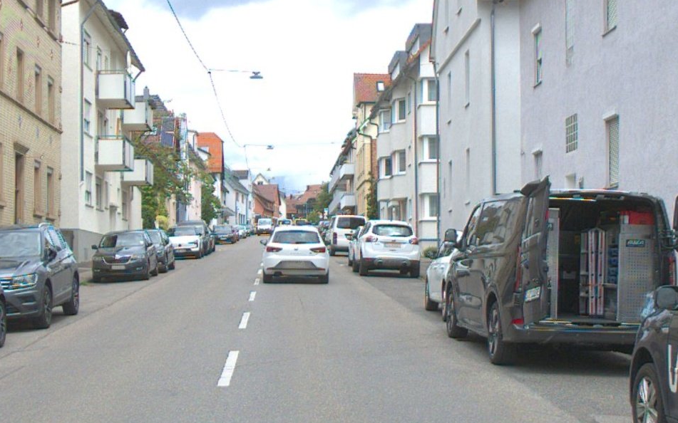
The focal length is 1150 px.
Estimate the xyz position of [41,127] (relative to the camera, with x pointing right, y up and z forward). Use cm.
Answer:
(-1008, 270, 3866)

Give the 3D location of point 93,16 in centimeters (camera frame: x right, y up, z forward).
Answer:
(-1080, 821, 5031)

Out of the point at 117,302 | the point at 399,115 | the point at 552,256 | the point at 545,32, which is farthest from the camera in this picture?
the point at 399,115

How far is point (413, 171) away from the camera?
200 feet

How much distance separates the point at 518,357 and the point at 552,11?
1646cm

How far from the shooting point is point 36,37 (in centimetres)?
3794

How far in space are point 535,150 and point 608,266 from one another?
16.7 metres

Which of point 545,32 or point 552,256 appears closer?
point 552,256

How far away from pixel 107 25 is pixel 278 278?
23.9 m

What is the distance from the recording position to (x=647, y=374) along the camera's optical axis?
8.70 meters

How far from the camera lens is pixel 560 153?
27469 millimetres

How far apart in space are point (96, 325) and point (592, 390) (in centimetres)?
960

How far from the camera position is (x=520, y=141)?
121ft

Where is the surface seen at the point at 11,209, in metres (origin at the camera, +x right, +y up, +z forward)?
(-9.82, 0.05, 34.14)

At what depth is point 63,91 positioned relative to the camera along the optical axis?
153 ft

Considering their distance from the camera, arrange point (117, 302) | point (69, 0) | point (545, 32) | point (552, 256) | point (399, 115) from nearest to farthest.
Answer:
point (552, 256)
point (117, 302)
point (545, 32)
point (69, 0)
point (399, 115)

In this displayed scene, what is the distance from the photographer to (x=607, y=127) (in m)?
23.7

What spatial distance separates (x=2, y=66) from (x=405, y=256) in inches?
518

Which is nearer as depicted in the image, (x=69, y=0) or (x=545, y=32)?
(x=545, y=32)

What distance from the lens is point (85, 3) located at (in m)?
48.0

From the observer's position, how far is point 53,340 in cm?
1640

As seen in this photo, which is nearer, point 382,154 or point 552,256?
point 552,256

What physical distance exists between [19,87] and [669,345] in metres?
30.8
